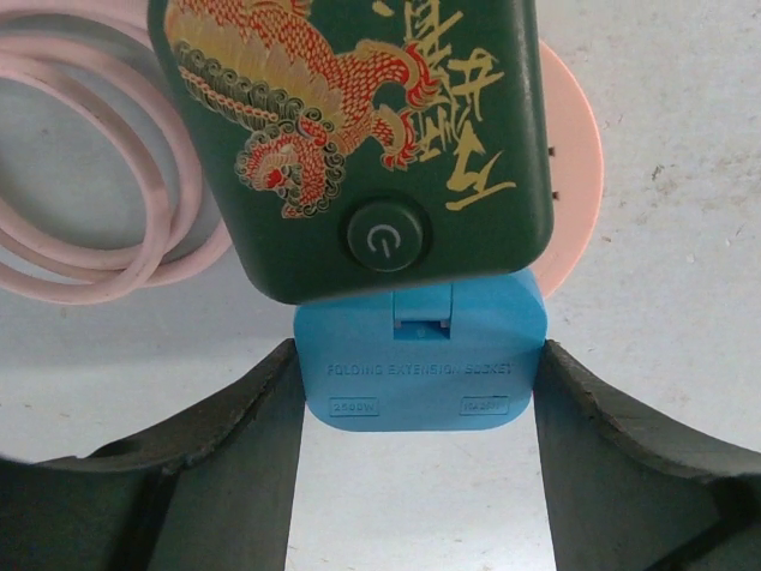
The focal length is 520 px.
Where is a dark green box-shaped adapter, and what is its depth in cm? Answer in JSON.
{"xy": [360, 102], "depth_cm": 7.7}
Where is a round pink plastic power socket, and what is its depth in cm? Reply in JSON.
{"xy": [573, 131], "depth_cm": 13.6}
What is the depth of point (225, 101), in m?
0.078
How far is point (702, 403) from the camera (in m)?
0.222
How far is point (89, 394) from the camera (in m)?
0.222
